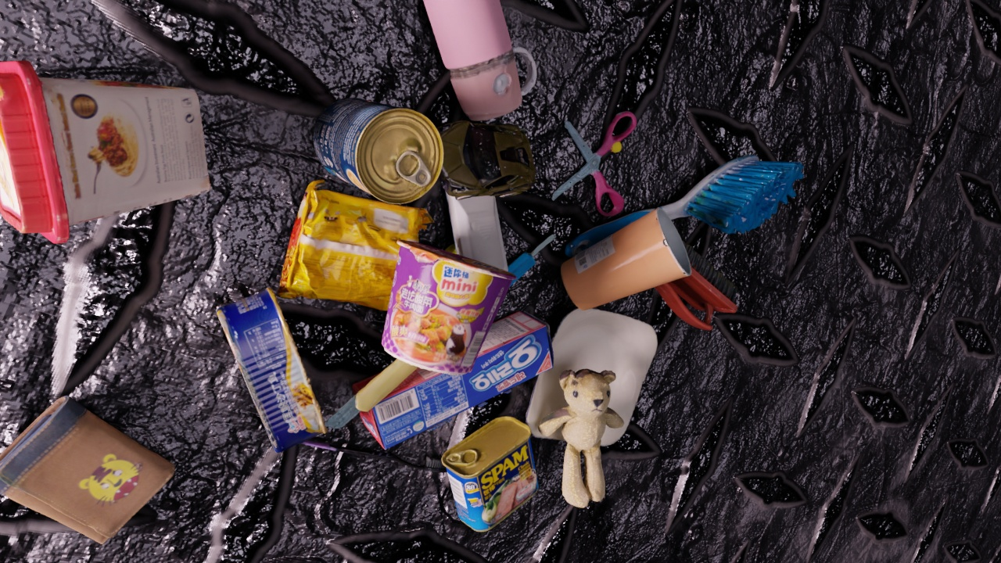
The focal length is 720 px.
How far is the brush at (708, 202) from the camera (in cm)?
84.1
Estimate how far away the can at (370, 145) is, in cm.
60.7
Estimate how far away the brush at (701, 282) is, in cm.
87.7
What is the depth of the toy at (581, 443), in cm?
80.7
